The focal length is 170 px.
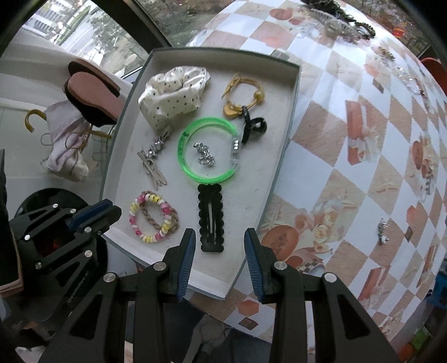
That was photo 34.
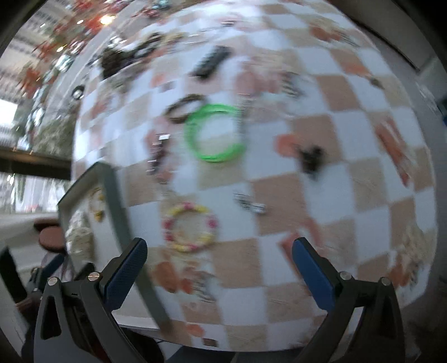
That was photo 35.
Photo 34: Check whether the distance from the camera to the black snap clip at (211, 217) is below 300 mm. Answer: Yes.
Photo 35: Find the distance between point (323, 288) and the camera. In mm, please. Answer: Point (323, 288) has a depth from the camera of 61 mm.
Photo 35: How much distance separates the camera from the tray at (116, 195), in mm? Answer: From where the picture was taken, the tray at (116, 195) is about 245 mm away.
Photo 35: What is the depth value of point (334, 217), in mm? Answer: The picture puts point (334, 217) at a depth of 168 mm.
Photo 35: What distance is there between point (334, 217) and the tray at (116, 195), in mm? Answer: The distance from point (334, 217) to the tray at (116, 195) is 315 mm.
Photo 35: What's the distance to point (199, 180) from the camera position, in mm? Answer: Judging by eye, point (199, 180) is 216 mm from the camera.
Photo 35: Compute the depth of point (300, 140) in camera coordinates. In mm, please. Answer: The distance from the camera to point (300, 140) is 183 mm.
